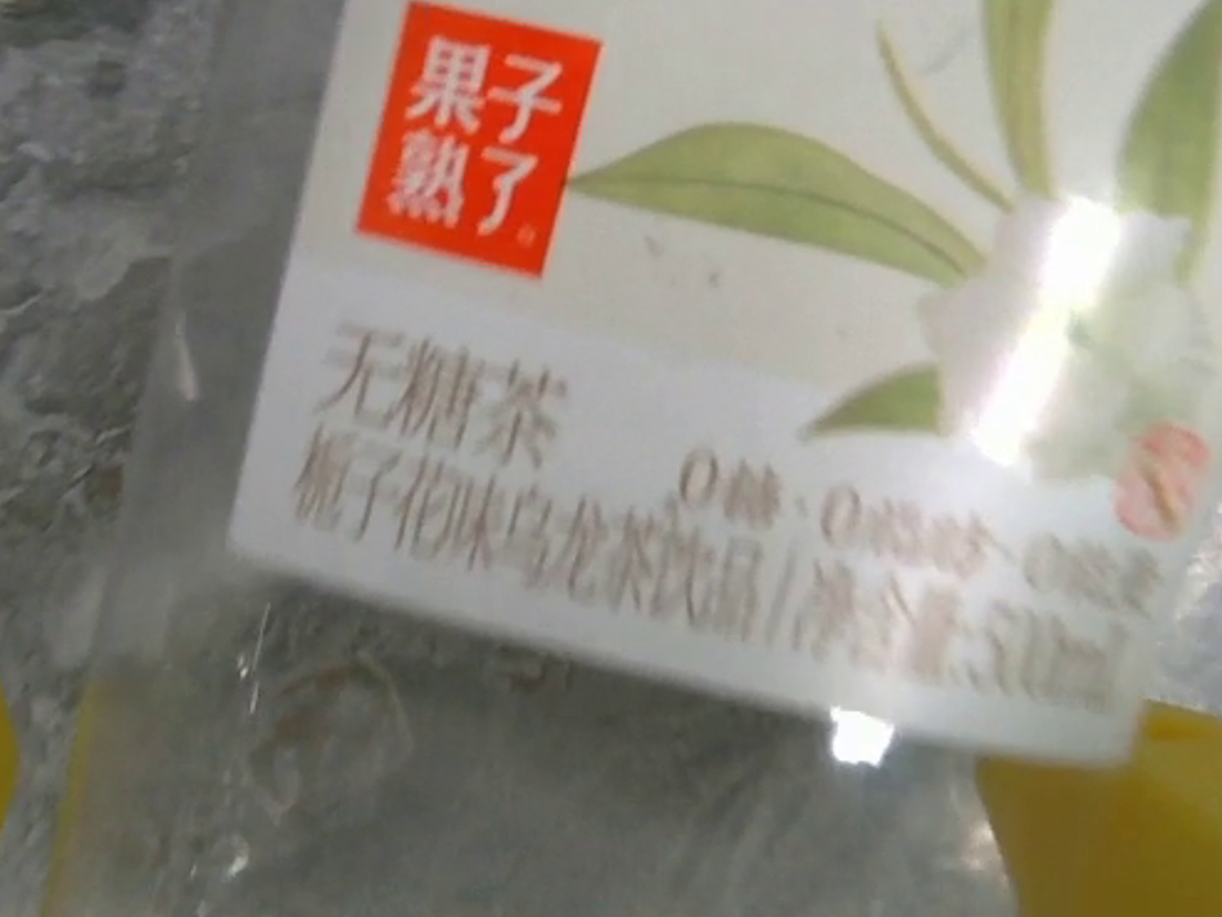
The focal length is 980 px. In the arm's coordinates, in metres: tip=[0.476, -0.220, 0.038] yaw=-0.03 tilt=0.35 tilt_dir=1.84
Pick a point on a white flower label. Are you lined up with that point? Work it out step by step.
White flower label: pixel (737, 266)
Going straight down, the gripper lands at: (505, 660)
Gap right in the picture ≈ 0.017 m
Gap up in the picture ≈ 0.045 m
Picture right, in the arm's axes = (cos(yaw), sin(yaw)) = (cos(-0.03), sin(-0.03)) = (1.000, -0.030)
Picture up, in the arm's axes = (-sin(yaw), cos(yaw)) = (0.030, 1.000)
Move = gap right · picture right + gap up · picture up = 0.017 · (1.000, -0.030) + 0.045 · (0.030, 1.000) = (0.018, 0.044) m
New position = tip + move = (0.476, -0.220) + (0.018, 0.044) = (0.494, -0.176) m
Distance to move = √(0.018² + 0.044²) = 0.048 m
Lined up (within 0.02 m)? 0.048 ≥ 0.02, so no
